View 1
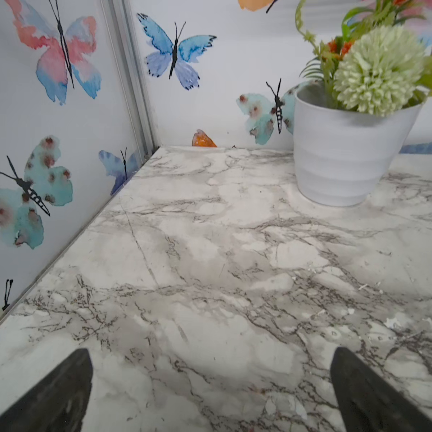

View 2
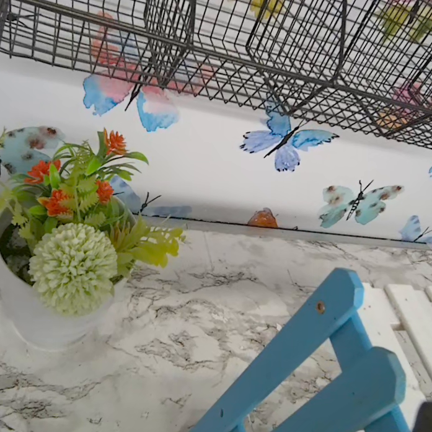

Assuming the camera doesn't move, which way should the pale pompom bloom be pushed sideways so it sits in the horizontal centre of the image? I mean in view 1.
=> left
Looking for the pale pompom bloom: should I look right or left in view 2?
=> left
